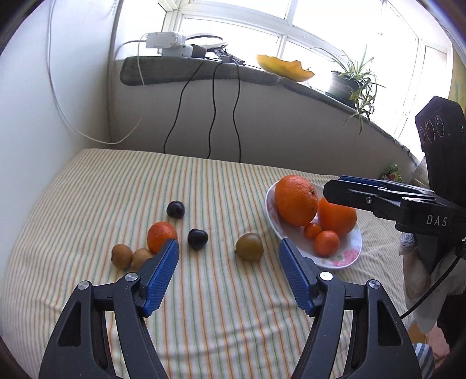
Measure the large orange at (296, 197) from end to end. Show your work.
Real size ≈ 6.8 cm
Edges: (296, 175), (296, 226)
Size in the image = 226 - 175 = 51 px
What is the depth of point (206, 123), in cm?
44.0
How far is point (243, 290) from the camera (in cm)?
17.1
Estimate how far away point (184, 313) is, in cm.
13.9
